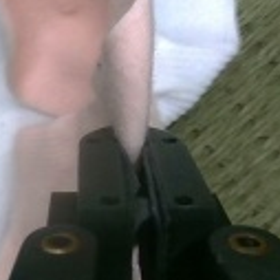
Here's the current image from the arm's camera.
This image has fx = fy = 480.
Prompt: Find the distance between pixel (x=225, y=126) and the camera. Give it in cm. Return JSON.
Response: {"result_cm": 21.8}

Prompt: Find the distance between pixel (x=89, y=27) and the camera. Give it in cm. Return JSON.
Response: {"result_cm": 14.1}

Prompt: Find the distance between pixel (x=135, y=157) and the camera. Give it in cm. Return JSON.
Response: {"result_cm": 10.8}

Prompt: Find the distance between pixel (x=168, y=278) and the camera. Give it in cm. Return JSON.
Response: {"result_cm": 8.2}

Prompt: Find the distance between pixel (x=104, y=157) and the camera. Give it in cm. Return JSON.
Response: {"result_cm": 9.7}

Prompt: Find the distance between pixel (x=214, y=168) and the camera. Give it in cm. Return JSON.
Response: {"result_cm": 21.4}

